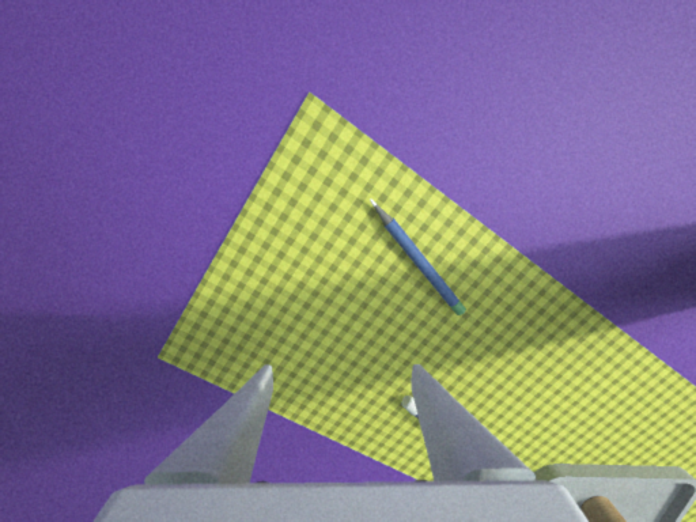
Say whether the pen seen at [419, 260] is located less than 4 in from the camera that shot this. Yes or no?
no

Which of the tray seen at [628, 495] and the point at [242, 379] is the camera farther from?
the tray seen at [628, 495]

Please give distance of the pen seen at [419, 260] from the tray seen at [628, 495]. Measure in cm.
33.1 cm

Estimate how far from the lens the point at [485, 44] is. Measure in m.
0.157 m

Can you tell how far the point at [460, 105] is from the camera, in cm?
16.6 cm

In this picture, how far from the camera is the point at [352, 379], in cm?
22.4 cm

